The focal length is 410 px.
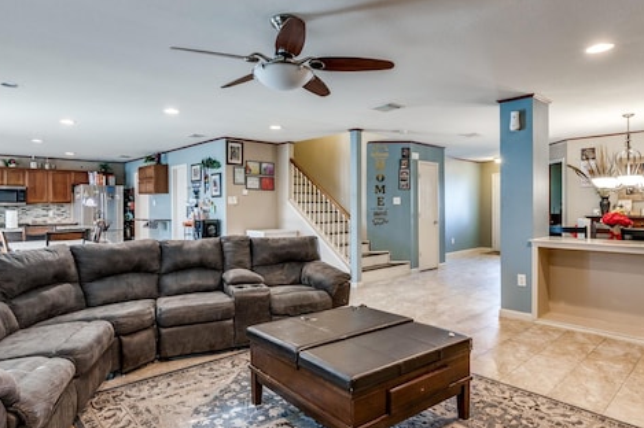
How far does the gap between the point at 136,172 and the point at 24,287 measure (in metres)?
7.50

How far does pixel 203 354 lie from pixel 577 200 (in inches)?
272

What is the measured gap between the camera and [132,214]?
9949mm

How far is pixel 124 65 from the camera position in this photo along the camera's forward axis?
317 centimetres

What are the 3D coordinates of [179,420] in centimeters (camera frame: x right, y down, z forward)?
(-83, 120, 237)

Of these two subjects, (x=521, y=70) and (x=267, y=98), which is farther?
(x=267, y=98)

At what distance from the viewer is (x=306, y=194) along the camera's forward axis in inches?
292

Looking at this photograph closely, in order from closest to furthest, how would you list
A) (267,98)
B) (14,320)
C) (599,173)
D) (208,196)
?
(14,320) → (267,98) → (599,173) → (208,196)

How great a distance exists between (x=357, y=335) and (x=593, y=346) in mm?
2564

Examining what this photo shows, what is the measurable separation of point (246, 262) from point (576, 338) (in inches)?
125

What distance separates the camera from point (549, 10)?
2.43m

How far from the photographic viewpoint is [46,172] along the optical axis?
883 cm

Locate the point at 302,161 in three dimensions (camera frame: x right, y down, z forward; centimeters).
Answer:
(-41, -107, 820)

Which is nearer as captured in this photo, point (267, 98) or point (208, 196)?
point (267, 98)

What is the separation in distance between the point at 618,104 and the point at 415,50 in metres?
3.29

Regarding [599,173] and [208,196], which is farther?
[208,196]

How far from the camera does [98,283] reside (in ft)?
11.2

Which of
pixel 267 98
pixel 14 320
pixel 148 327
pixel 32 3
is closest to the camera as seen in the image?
pixel 32 3

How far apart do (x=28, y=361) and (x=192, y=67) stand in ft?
7.74

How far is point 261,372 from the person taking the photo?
8.11ft

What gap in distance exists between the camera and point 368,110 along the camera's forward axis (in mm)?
4965

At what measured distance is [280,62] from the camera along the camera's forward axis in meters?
2.28

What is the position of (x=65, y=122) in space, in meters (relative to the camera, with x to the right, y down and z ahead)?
(-3.47, -1.23, 5.31)
